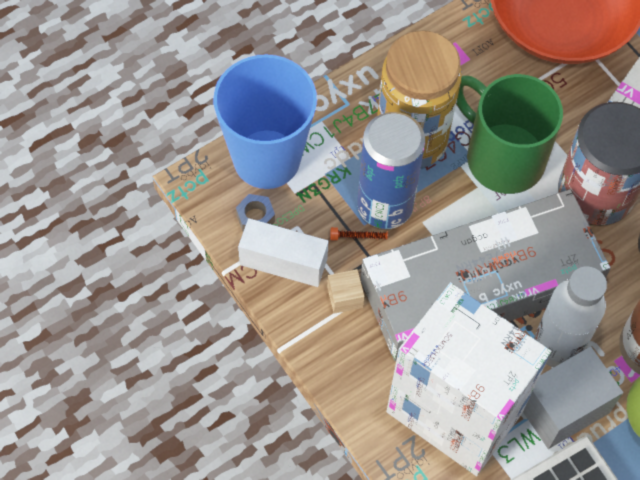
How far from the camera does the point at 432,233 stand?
132.5 cm

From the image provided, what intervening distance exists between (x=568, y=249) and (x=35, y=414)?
3.261ft

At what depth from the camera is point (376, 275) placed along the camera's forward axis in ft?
4.11

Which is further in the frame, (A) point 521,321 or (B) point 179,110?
(B) point 179,110

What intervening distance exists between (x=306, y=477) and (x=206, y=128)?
1.887 ft

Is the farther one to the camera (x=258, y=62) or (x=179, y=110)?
(x=179, y=110)

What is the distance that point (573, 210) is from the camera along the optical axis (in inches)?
50.50

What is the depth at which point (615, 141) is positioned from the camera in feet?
4.08

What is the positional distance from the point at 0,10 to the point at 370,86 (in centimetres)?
108.0

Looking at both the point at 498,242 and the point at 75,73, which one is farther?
the point at 75,73

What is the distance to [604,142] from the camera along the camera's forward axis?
4.080 feet

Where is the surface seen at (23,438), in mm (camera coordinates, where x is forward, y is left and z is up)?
(1988, 416, -278)

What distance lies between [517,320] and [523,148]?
15.7cm

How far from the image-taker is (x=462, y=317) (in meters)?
1.12

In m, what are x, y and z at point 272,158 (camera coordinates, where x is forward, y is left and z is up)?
(1.267, 0.042, 0.073)

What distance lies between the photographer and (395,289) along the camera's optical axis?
1247mm

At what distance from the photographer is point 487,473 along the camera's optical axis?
1.23 metres
